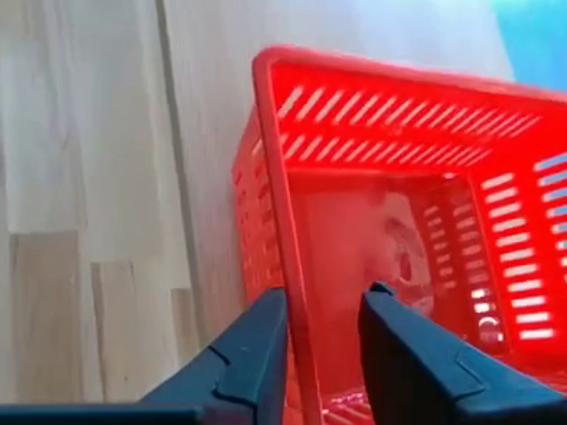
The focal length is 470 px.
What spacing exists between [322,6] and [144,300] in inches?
7.99

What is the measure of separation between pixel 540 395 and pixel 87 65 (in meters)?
0.344

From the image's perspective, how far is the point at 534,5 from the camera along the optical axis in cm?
208.5

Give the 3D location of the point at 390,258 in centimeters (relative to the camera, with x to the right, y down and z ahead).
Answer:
(4.8, 2.1, 20.9)

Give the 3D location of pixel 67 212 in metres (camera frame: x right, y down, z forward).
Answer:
(-0.137, 0.000, 0.295)

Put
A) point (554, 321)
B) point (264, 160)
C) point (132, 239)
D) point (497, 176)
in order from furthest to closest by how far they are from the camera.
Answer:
point (132, 239) > point (497, 176) > point (554, 321) > point (264, 160)

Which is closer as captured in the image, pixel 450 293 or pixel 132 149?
pixel 450 293

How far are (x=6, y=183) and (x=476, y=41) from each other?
29.4 cm

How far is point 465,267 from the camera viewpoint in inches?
8.60

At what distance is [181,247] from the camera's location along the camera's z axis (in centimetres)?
32.0

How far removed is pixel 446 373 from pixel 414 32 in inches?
9.02

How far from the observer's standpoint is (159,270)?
309mm

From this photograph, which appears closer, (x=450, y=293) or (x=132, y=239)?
(x=450, y=293)

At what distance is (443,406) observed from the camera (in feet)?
0.206

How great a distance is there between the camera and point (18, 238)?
10.98 inches

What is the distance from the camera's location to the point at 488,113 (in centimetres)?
18.0

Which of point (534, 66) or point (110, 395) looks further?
point (534, 66)

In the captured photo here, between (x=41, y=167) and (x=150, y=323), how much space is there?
121 millimetres

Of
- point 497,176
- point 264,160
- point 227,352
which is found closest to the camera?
point 227,352

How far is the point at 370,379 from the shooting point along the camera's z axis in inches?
3.72

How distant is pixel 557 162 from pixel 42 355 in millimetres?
284

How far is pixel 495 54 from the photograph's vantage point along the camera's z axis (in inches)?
10.86

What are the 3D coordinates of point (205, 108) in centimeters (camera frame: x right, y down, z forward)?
(-3.1, -4.1, 18.7)
